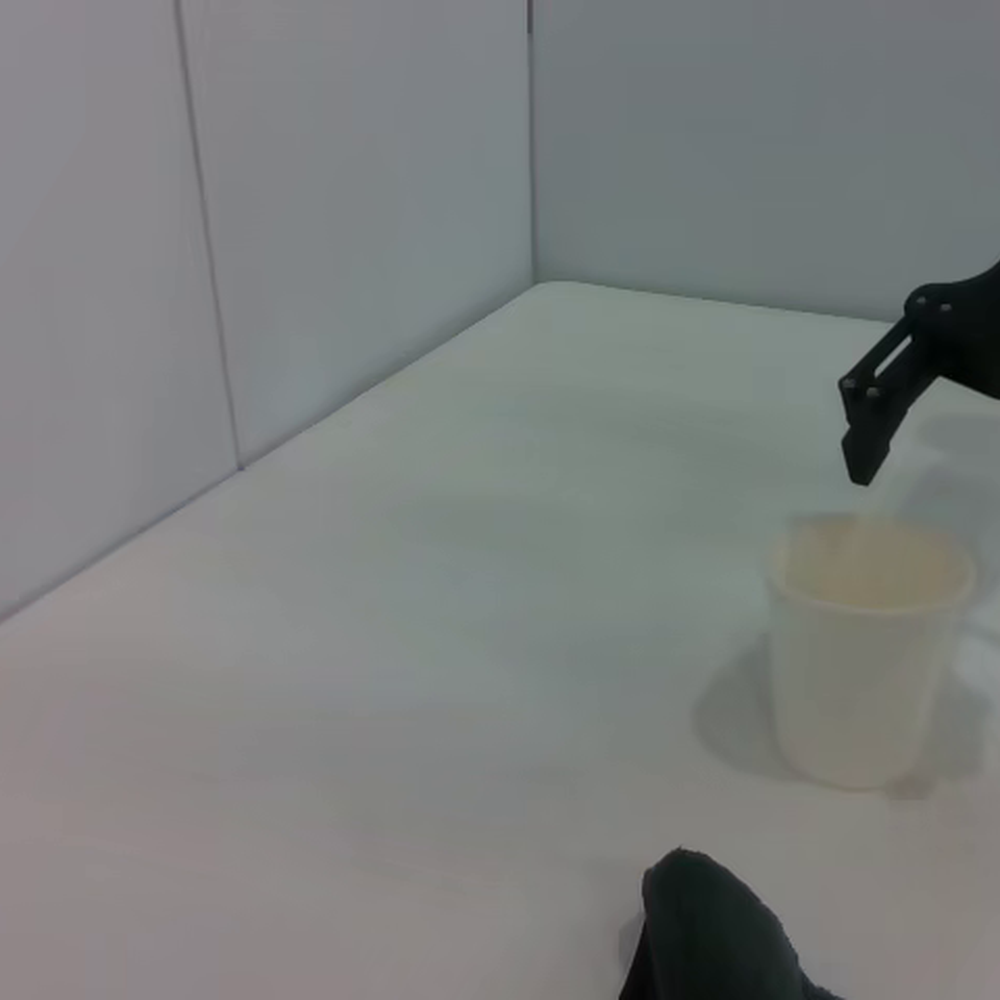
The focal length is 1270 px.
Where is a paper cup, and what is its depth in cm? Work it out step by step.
Location: (863, 648)
Edges: (821, 782), (887, 517)
Size in the image = √((887 - 821)² + (782 - 517)²) = 273 px
Actual size ≈ 9.9 cm
Depth = focal length × actual size / size in the image = 1270 × 9.9 / 273 = 46.1 cm
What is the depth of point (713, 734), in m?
0.487
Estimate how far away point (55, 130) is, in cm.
53.0
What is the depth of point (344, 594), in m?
0.574
